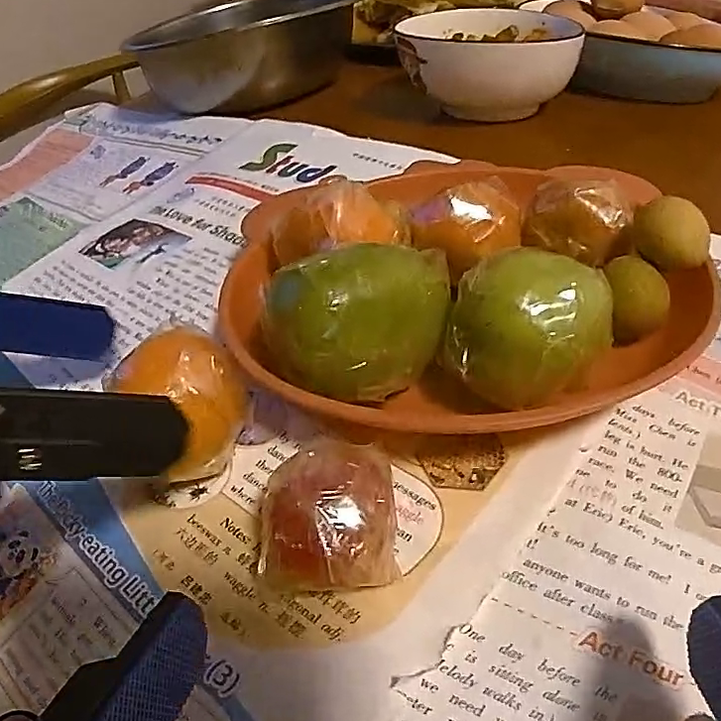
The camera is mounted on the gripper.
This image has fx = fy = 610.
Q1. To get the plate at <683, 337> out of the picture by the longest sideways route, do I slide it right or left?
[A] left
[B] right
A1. A

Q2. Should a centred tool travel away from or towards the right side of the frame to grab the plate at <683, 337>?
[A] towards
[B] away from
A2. A

